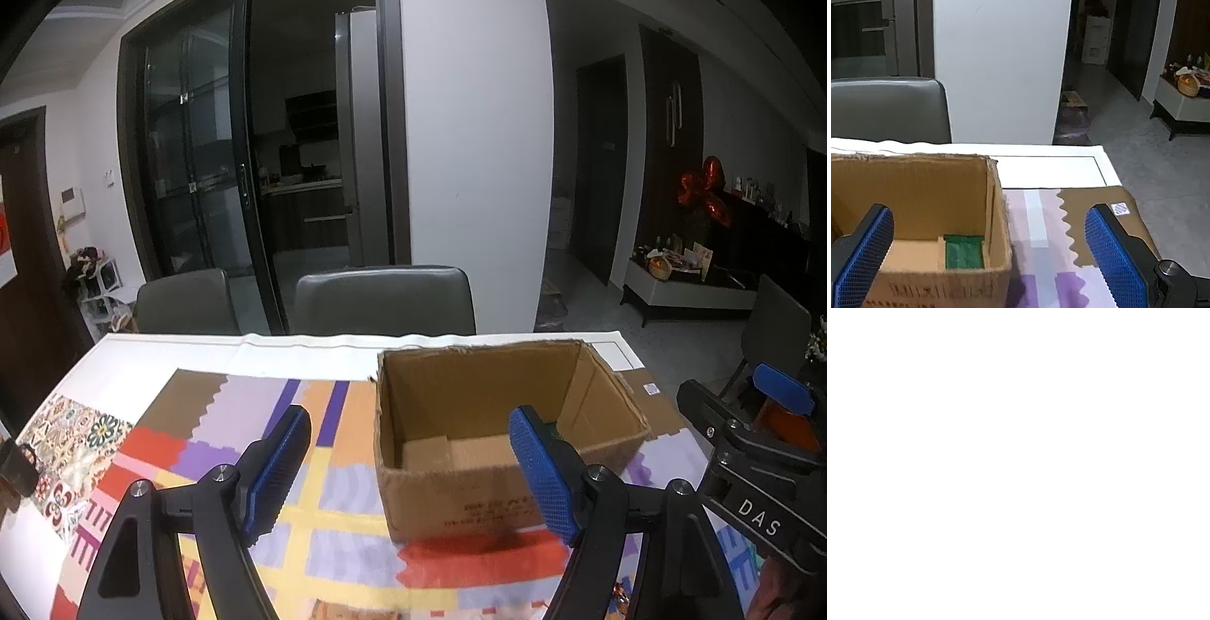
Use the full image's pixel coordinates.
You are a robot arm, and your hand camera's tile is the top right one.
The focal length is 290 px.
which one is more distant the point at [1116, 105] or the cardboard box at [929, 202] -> the point at [1116, 105]
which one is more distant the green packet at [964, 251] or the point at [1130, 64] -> the point at [1130, 64]
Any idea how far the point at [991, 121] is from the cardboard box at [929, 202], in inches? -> approximately 44.6 inches
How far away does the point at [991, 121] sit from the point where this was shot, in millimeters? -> approximately 1456 millimeters
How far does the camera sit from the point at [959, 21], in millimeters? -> approximately 1147 millimeters
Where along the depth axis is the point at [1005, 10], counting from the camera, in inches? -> approximately 45.0 inches
